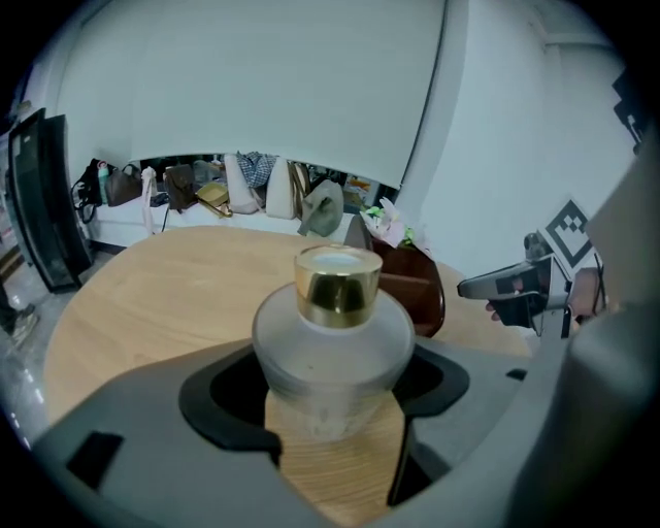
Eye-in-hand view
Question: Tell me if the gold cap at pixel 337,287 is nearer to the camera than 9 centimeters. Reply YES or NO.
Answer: YES.

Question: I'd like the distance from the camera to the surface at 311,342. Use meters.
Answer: About 0.075 meters from the camera.

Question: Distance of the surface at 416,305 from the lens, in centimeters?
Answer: Roughly 18.3 centimeters.

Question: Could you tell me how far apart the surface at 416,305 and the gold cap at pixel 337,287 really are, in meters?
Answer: Just about 0.162 meters.

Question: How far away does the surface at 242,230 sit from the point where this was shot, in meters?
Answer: I'd estimate 0.356 meters.

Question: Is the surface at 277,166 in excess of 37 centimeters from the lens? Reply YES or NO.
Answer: YES.

